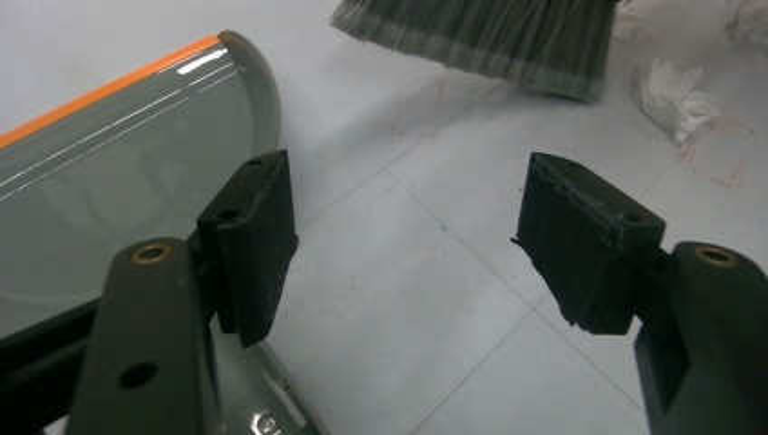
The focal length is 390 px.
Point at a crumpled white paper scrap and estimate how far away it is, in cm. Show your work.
Position in the image: (676, 95)
Opposite edges: (652, 63), (700, 127)
Span in pixels = sqrt((700 - 652)**2 + (127 - 63)**2) = 80 px
True span ~ 4.1 cm
Depth = focal length * true span / span in pixels = 390 * 4.1 / 80 = 20.0 cm
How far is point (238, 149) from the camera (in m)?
0.199
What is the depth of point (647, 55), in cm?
22.9
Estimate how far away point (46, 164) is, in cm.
19.4
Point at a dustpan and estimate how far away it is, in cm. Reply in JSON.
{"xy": [111, 164], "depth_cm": 19.5}
